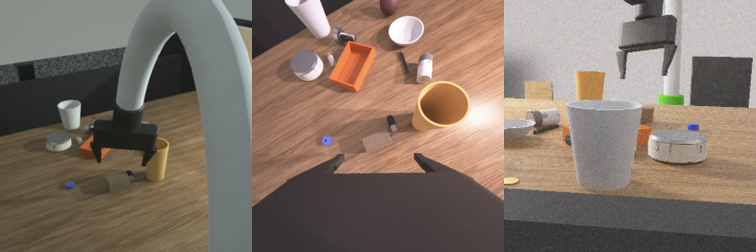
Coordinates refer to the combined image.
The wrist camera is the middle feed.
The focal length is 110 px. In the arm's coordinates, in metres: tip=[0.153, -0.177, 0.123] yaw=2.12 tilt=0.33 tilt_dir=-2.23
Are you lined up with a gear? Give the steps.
Gear: at (326, 140)
Where the gripper would land: (384, 153)
Offset right in the picture ≈ -0.144 m
Offset up in the picture ≈ 0.032 m
Picture right, in the arm's axes = (cos(yaw), sin(yaw)) = (cos(2.12), sin(2.12)) = (-0.522, 0.853)
Picture up, in the arm's axes = (-sin(yaw), cos(yaw)) = (-0.853, -0.522)
Move = offset right × picture right + offset up × picture up = -0.144 × (-0.522, 0.853) + 0.032 × (-0.853, -0.522) = (0.048, -0.140) m
Target = tip + move = (0.153, -0.177) + (0.048, -0.140) = (0.201, -0.317) m
Length of the move = √(0.048² + (-0.140)²) = 0.148 m
Lined up (within 0.02 m)? 0.148 ≥ 0.02, so no
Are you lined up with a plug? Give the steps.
Plug: at (391, 123)
Where the gripper would land: (384, 153)
Offset right in the picture ≈ 0.021 m
Offset up in the picture ≈ 0.070 m
Picture right, in the arm's axes = (cos(yaw), sin(yaw)) = (cos(2.12), sin(2.12)) = (-0.522, 0.853)
Picture up, in the arm's axes = (-sin(yaw), cos(yaw)) = (-0.853, -0.522)
Move = offset right × picture right + offset up × picture up = 0.021 × (-0.522, 0.853) + 0.070 × (-0.853, -0.522) = (-0.071, -0.019) m
Target = tip + move = (0.153, -0.177) + (-0.071, -0.019) = (0.082, -0.196) m
Length of the move = √((-0.071)² + (-0.019)²) = 0.073 m
Lined up (within 0.02 m)? 0.073 ≥ 0.02, so no
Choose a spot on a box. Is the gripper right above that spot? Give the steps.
Box: at (376, 141)
Where the gripper would land: (384, 153)
Offset right in the picture ≈ -0.013 m
Offset up in the picture ≈ 0.027 m
Picture right, in the arm's axes = (cos(yaw), sin(yaw)) = (cos(2.12), sin(2.12)) = (-0.522, 0.853)
Picture up, in the arm's axes = (-sin(yaw), cos(yaw)) = (-0.853, -0.522)
Move = offset right × picture right + offset up × picture up = -0.013 × (-0.522, 0.853) + 0.027 × (-0.853, -0.522) = (-0.016, -0.025) m
Target = tip + move = (0.153, -0.177) + (-0.016, -0.025) = (0.137, -0.202) m
Length of the move = √((-0.016)² + (-0.025)²) = 0.030 m
Lined up (within 0.02 m)? 0.030 ≥ 0.02, so no
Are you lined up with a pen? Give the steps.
Pen: at (404, 63)
Where the gripper would land: (384, 153)
Offset right in the picture ≈ 0.063 m
Offset up in the picture ≈ 0.235 m
Picture right, in the arm's axes = (cos(yaw), sin(yaw)) = (cos(2.12), sin(2.12)) = (-0.522, 0.853)
Picture up, in the arm's axes = (-sin(yaw), cos(yaw)) = (-0.853, -0.522)
Move = offset right × picture right + offset up × picture up = 0.063 × (-0.522, 0.853) + 0.235 × (-0.853, -0.522) = (-0.233, -0.069) m
Target = tip + move = (0.153, -0.177) + (-0.233, -0.069) = (-0.080, -0.246) m
Length of the move = √((-0.233)² + (-0.069)²) = 0.243 m
Lined up (within 0.02 m)? 0.243 ≥ 0.02, so no
